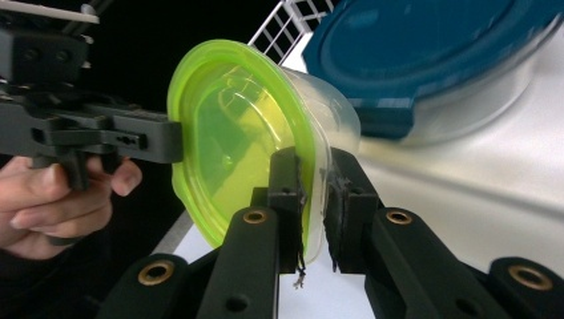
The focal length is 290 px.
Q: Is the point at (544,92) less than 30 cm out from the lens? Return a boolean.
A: False
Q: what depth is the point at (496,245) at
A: ~0.302 m.
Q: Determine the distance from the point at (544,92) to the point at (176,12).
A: ~1.108 m.
